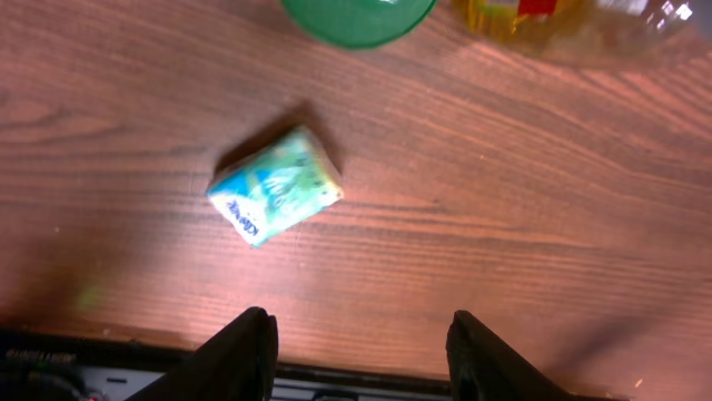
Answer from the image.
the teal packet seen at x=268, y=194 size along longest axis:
7.4 centimetres
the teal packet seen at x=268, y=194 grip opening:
5.0 centimetres
